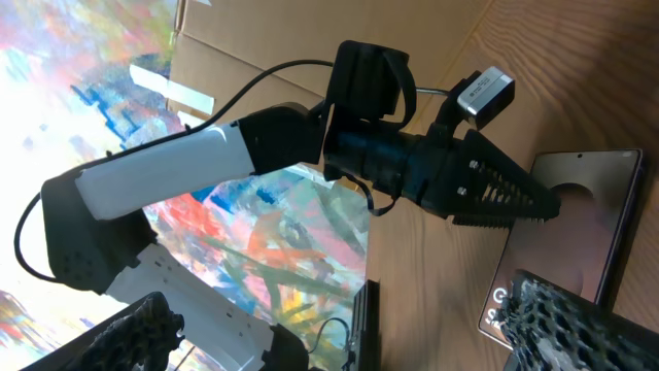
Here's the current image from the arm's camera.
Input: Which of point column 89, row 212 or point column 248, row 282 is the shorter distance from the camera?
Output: point column 89, row 212
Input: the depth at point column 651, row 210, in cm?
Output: 20.9 centimeters
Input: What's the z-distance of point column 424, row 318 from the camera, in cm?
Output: 40.7 centimeters
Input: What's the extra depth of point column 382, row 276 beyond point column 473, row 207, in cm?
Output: 35.6 centimeters
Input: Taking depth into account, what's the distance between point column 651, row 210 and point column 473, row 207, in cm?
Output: 10.4 centimeters
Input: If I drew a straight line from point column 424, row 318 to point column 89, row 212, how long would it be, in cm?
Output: 39.0 centimeters
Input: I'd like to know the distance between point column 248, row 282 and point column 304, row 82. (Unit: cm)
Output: 79.2 centimeters
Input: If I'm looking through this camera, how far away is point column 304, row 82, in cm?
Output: 77.6 centimeters
